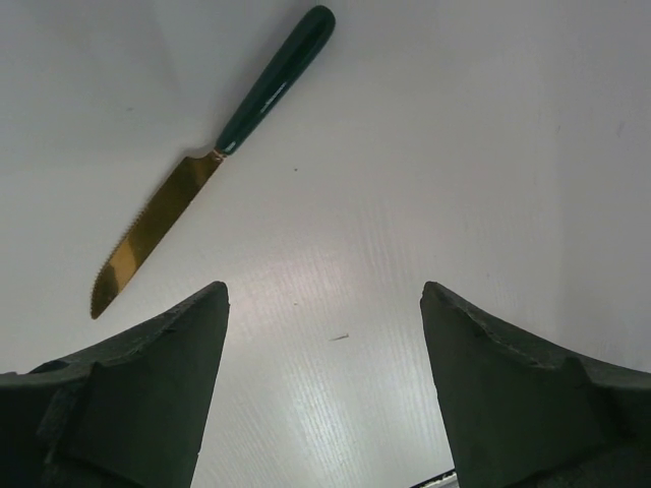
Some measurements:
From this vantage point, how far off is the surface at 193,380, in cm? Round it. 11 centimeters.
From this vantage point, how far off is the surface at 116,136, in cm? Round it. 18 centimeters.
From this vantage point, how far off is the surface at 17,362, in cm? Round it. 21 centimeters.
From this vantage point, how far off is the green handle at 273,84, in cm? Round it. 19 centimeters.
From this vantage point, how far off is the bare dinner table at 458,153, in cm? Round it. 23 centimeters.
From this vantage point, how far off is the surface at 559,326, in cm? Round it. 31 centimeters.
